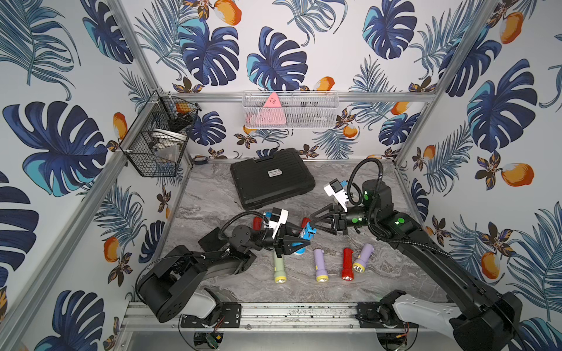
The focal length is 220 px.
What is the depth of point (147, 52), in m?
0.82
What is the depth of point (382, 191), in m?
0.54
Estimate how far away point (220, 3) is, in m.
0.71
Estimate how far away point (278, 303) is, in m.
0.79
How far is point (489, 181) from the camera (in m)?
0.70
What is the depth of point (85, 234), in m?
0.56
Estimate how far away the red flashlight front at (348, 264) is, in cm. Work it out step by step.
Real size ≈ 12.7 cm
Endpoints: (348, 247), (348, 281)
Apparent size = 281 − 247 = 34 px
Distance = focal length × real size ÷ apparent size = 220 × 12.7 ÷ 34 = 82.2 cm
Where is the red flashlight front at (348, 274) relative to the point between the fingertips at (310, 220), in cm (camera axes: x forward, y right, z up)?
16.4, 16.3, -23.0
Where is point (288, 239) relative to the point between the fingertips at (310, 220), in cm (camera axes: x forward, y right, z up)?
-3.0, -6.7, -5.2
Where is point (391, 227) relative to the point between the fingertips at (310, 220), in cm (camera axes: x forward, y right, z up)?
-13.0, 17.9, 0.2
